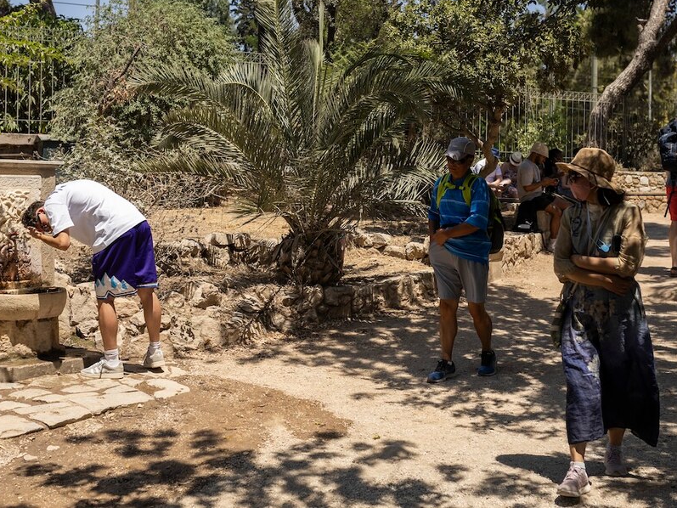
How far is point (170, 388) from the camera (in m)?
5.89
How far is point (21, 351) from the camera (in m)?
6.04
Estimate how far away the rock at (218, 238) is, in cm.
973.4
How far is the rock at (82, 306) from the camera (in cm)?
718.8
